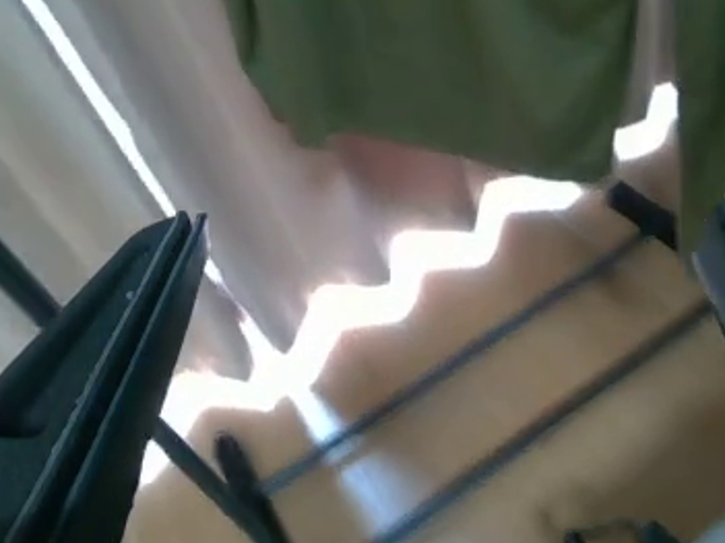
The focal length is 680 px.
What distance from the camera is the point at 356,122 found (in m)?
0.638

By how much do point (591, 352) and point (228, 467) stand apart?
511 millimetres

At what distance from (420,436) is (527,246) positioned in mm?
349

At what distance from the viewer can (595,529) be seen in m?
0.761

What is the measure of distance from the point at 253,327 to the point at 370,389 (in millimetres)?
184

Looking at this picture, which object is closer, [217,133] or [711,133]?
[711,133]

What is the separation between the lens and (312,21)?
54.3 centimetres

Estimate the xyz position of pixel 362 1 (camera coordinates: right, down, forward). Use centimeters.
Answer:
(0.1, -21.8, 53.6)

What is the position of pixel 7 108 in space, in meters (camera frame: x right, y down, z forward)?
(-0.312, -0.145, 0.606)

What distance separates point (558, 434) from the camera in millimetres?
847

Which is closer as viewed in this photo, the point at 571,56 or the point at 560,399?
the point at 571,56

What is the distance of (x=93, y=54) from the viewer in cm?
60.9

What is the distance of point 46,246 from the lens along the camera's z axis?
71.3cm

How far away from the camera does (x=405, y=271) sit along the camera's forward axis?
1031mm

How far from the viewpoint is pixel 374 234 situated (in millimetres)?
935

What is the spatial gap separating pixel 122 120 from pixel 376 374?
0.479 m

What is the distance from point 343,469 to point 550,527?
26.3 cm

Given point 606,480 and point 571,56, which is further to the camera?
point 606,480

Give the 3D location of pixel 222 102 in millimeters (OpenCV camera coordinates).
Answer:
(-143, -175, 698)

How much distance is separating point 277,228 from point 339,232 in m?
0.090

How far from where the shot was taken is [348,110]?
616 millimetres
